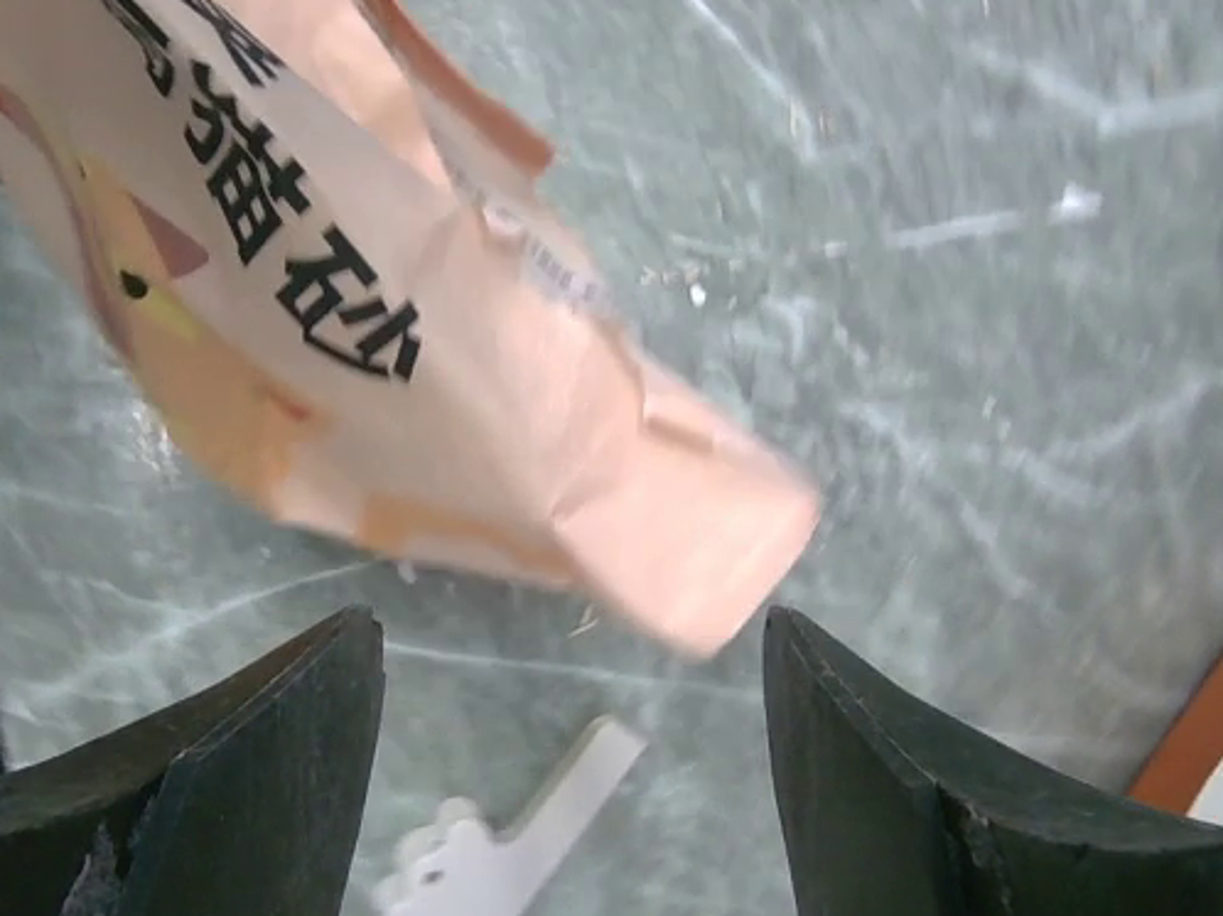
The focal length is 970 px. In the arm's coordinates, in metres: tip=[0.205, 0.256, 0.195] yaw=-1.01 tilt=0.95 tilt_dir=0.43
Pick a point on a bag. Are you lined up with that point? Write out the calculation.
Bag: pixel (303, 232)
Spot straight below the gripper: (496, 604)
Error right in the image ~ -0.044 m
Error up in the image ~ 0.068 m
Image right, in the arm's axes = (cos(yaw), sin(yaw)) = (cos(-1.01), sin(-1.01)) = (0.532, -0.847)
Image up, in the arm's axes = (-sin(yaw), cos(yaw)) = (0.847, 0.532)
Move = error right * image right + error up * image up = -0.044 * (0.532, -0.847) + 0.068 * (0.847, 0.532) = (0.034, 0.073) m
New position = tip + move = (0.205, 0.256) + (0.034, 0.073) = (0.239, 0.329) m
Length of the move = sqrt(0.034**2 + 0.073**2) = 0.081 m
Lined up (within 0.02 m)? 0.081 >= 0.02, so no
